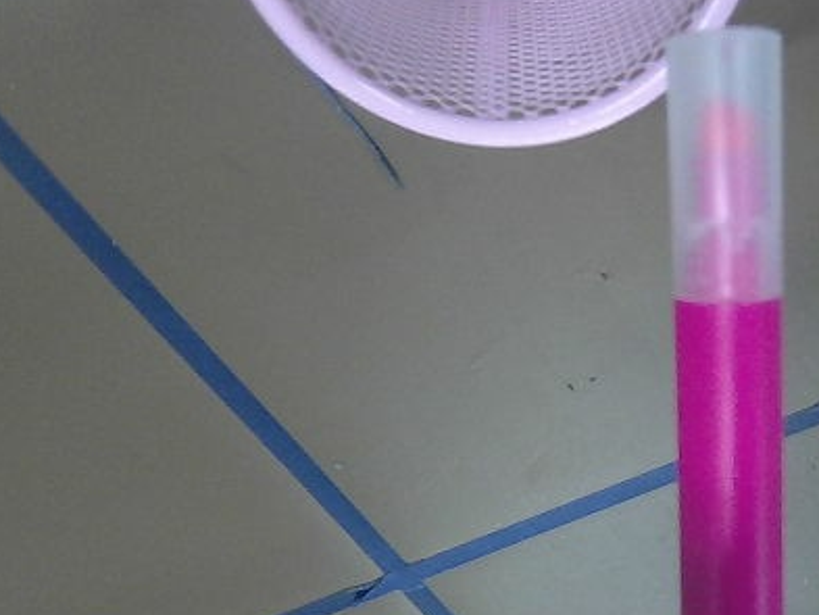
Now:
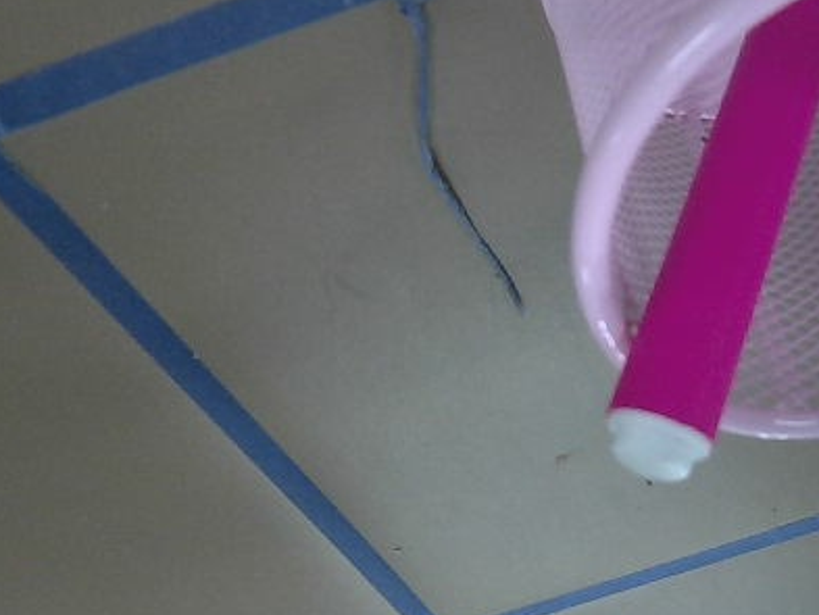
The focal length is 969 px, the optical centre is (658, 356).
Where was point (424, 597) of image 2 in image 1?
[375, 523]
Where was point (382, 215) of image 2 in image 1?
[252, 87]
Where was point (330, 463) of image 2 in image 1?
[255, 362]
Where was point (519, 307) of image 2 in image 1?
[398, 183]
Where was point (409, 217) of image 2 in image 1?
[276, 89]
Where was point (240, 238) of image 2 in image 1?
[132, 116]
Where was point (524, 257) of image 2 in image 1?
[390, 127]
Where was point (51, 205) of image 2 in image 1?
out of view
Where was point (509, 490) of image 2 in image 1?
[432, 395]
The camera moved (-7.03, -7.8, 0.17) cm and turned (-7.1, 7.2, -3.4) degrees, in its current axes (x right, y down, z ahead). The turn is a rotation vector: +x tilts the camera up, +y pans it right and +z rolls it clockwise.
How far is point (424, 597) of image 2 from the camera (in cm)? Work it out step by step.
Match in image 1: (375, 523)
Lens distortion: small
Corrected for the turn = (375, 523) rotated by (7.1, -7.2, 3.4) degrees = (235, 385)
Shift in y = 385 − 597 = -212 px
Pixels from centre = 385 − 356 = 29 px
Depth = (focal length × move down − pixels from centre × move ahead) / shift = (969 × (-7.8) − 29 × 0.17) / (-212) = (-7558.2 − 4.93) / (-212) = -7563.13 / (-212) = 35.7 cm
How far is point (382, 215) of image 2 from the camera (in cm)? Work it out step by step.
Match in image 1: (252, 87)
Lens distortion: small
Corrected for the turn = (252, 87) rotated by (7.1, -7.2, 3.4) degrees = (99, -101)
Shift in y = -101 − 215 = -316 px
Pixels from centre = -101 − 356 = -457 px
Depth = (focal length × move down − pixels from centre × move ahead) / shift = (969 × (-7.8) − (-457) × 0.17) / (-316) = (-7558.2 − (-77.69)) / (-316) = -7480.51 / (-316) = 23.7 cm
